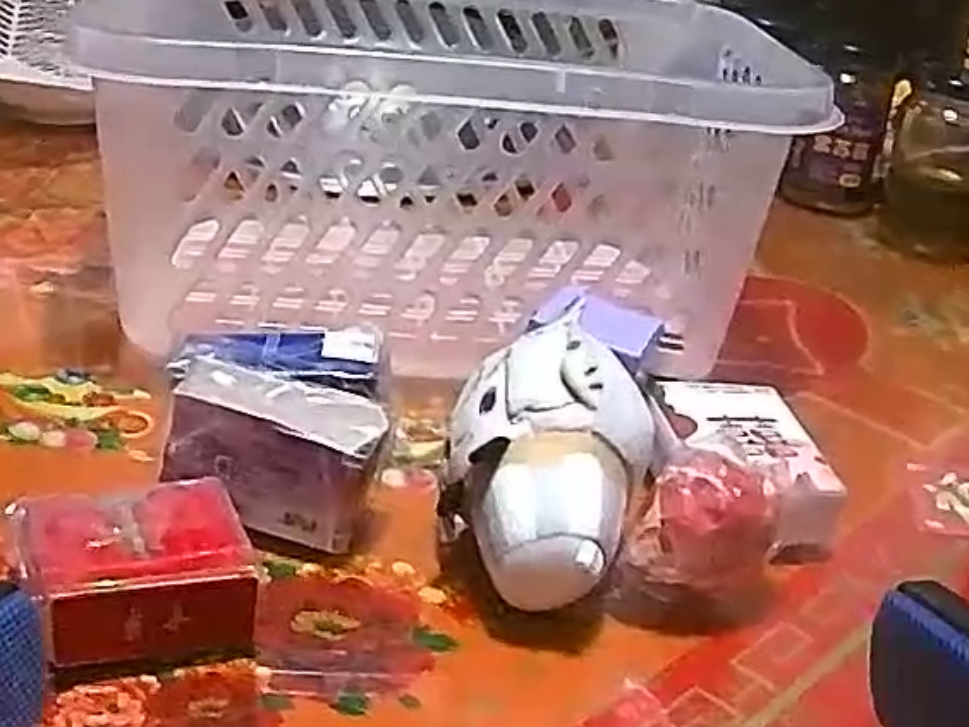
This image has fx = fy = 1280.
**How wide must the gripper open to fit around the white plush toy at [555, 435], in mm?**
63

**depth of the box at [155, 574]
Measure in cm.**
31.3

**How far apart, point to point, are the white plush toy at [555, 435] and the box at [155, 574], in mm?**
114

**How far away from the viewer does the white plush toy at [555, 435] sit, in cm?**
35.0

